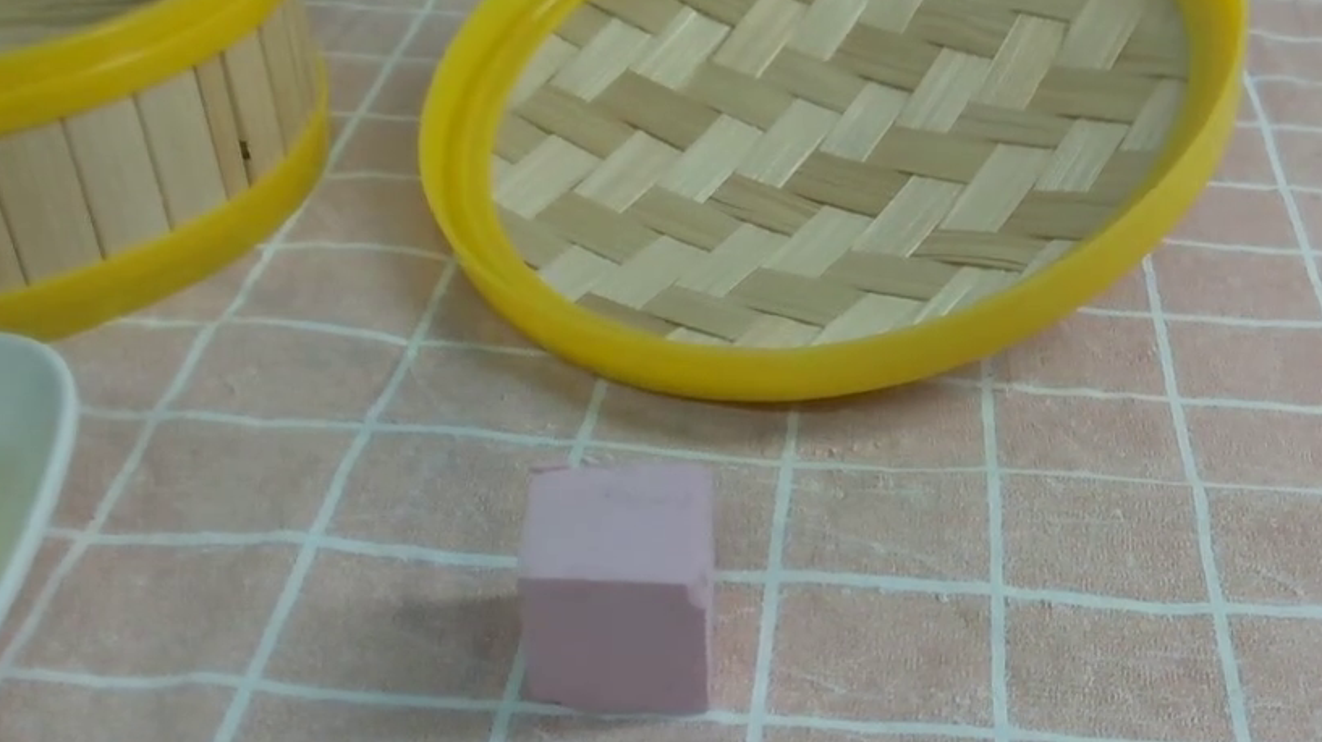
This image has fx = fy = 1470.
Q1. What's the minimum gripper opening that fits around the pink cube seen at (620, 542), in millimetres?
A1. I'd estimate 34 mm.

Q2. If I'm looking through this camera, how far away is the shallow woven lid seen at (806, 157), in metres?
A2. The camera is 0.413 m from the shallow woven lid seen at (806, 157).

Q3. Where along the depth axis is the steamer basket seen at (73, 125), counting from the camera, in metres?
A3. The camera is 0.336 m from the steamer basket seen at (73, 125).

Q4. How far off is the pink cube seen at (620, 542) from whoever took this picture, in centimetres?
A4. I'd estimate 26.5 cm.

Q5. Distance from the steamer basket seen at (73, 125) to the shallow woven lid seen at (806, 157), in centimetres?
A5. 18.1 cm or so.

